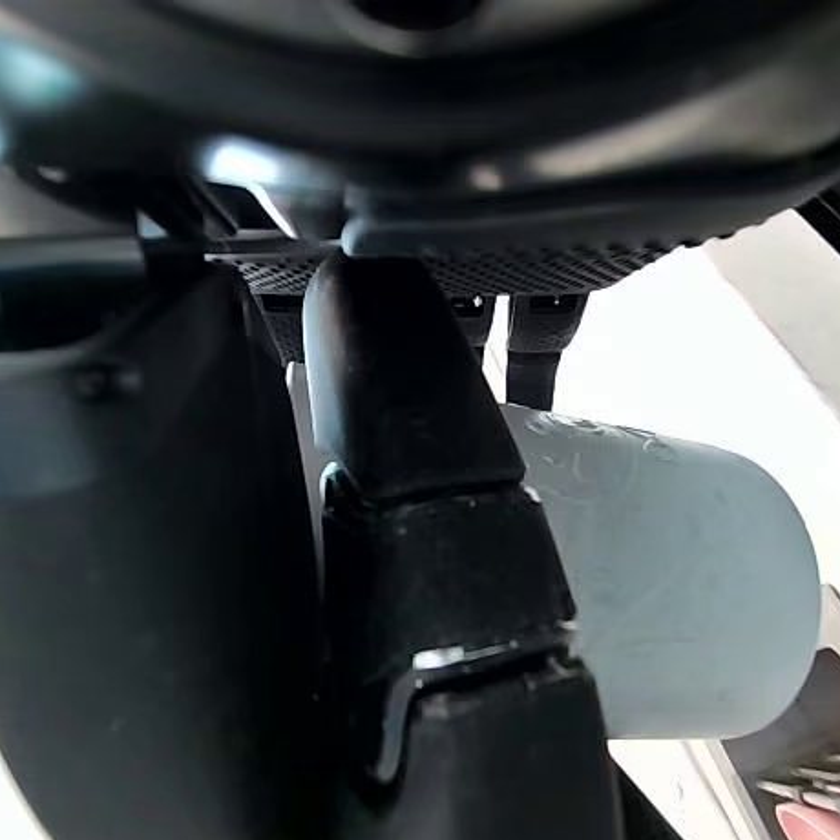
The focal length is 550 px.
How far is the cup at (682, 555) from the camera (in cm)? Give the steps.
Physical size ≈ 5.7 cm
Opposite edges: (642, 431), (740, 734)
Size in pixels = √((740 − 642)² + (734 − 431)²) = 318 px
Depth = focal length × physical size ÷ size in pixels = 550 × 5.7 ÷ 318 = 9.9 cm
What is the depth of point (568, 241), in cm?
6.0
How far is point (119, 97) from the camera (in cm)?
4.2
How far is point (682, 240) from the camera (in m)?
0.06
